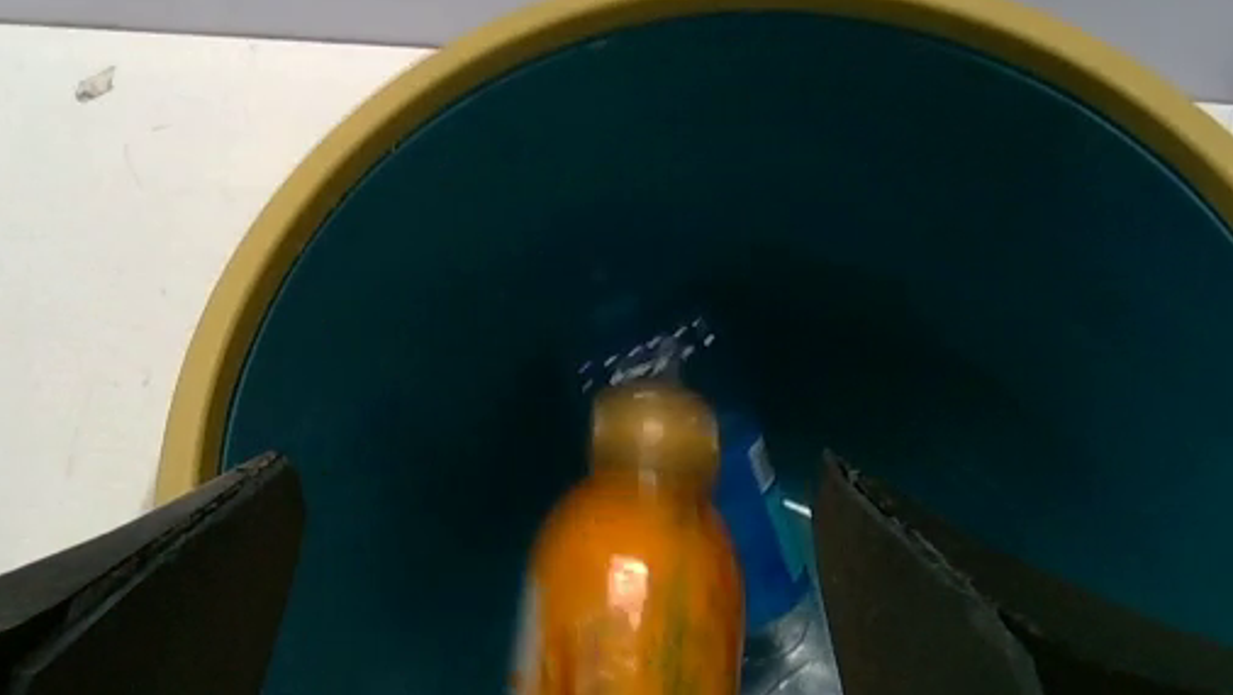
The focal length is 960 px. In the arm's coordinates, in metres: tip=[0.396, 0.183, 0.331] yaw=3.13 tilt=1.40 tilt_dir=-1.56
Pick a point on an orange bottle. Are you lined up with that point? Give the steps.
Orange bottle: at (625, 681)
Going straight down, the gripper lands at: (625, 643)
Gap right in the image ≈ 0.000 m
Gap up in the image ≈ -0.009 m
Image right, in the arm's axes = (cos(yaw), sin(yaw)) = (cos(3.13), sin(3.13)) = (-1.000, 0.012)
Image up, in the arm's axes = (-sin(yaw), cos(yaw)) = (-0.012, -1.000)
Move = gap right · image right + gap up · image up = 0.000 · (-1.000, 0.012) + (-0.009) · (-0.012, -1.000) = (0.000, 0.009) m
New position = tip + move = (0.396, 0.183) + (0.000, 0.009) = (0.396, 0.192) m
Length of the move = √(0.000² + 0.009²) = 0.009 m
Lined up (within 0.02 m)? 0.009 < 0.02, so yes
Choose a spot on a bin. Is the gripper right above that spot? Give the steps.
Bin: at (997, 274)
Going straight down, the gripper lands at: (625, 643)
Gap right in the image ≈ 0.111 m
Gap up in the image ≈ 0.105 m
Image right, in the arm's axes = (cos(yaw), sin(yaw)) = (cos(3.13), sin(3.13)) = (-1.000, 0.012)
Image up, in the arm's axes = (-sin(yaw), cos(yaw)) = (-0.012, -1.000)
Move = gap right · image right + gap up · image up = 0.111 · (-1.000, 0.012) + 0.105 · (-0.012, -1.000) = (-0.112, -0.104) m
New position = tip + move = (0.396, 0.183) + (-0.112, -0.104) = (0.284, 0.079) m
Length of the move = √((-0.112)² + (-0.104)²) = 0.153 m
Lined up (within 0.02 m)? 0.153 ≥ 0.02, so no
